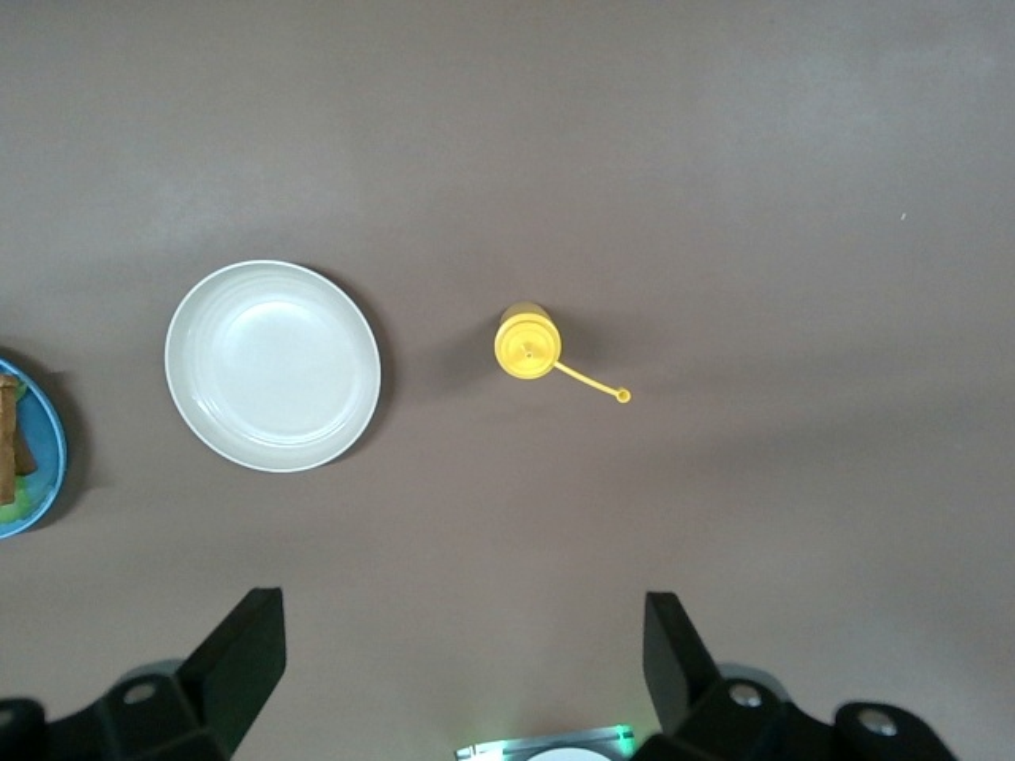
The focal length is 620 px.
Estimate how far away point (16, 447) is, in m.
0.587
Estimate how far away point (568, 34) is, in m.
0.524
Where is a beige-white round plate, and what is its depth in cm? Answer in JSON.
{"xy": [273, 360], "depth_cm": 57.6}
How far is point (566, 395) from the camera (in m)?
0.588
